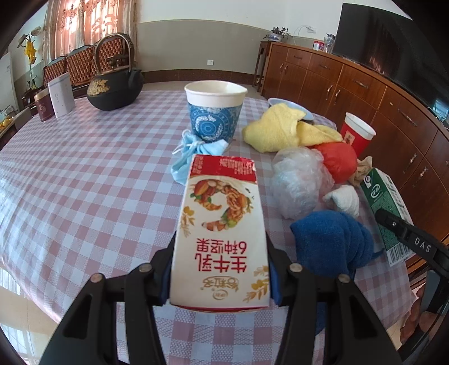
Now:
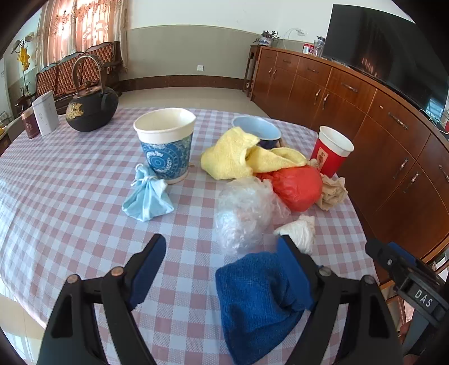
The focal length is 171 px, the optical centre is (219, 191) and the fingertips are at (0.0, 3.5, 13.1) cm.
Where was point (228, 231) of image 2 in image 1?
[293, 189]
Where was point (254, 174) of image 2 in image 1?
[300, 146]
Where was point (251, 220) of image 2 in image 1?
[312, 180]
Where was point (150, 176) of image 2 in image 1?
[200, 141]
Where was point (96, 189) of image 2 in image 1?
[129, 159]
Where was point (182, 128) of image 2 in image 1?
[237, 95]
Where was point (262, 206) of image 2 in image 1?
[317, 169]
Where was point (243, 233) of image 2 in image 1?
[307, 191]
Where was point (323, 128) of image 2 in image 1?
[348, 114]
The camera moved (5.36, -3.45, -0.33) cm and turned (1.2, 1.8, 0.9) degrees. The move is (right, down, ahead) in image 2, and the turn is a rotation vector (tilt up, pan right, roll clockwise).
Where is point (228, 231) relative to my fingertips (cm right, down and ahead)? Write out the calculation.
In image 1: (293, 189)
Lens distortion: too large to triangulate
Depth ≈ 14.7 cm
Right of the camera = (x − centre x) × depth / focal length = (228 − 219) × 14.7 / 171 = 0.8 cm
Down from the camera = (y − centre y) × depth / focal length = (231 − 191) × 14.7 / 171 = 3.4 cm
From the fingertips = (right, down, depth) − fingertips = (0.8, 3.4, 14.7) − (0.0, 3.5, 13.1) = (0.8, -0.1, 1.6) cm
Would the fingertips close on that exact spot? no
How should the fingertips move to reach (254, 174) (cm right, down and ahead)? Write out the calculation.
In image 1: (300, 146)
Lens distortion: too large to triangulate
Depth ≈ 21.6 cm
Right of the camera = (x − centre x) × depth / focal length = (254 − 219) × 21.6 / 171 = 4.4 cm
Down from the camera = (y − centre y) × depth / focal length = (174 − 191) × 21.6 / 171 = -2.1 cm
From the fingertips = (right, down, depth) − fingertips = (4.4, -2.1, 21.6) − (0.0, 3.5, 13.1) = (4.4, -5.6, 8.5) cm
Would the fingertips close on that exact spot? no
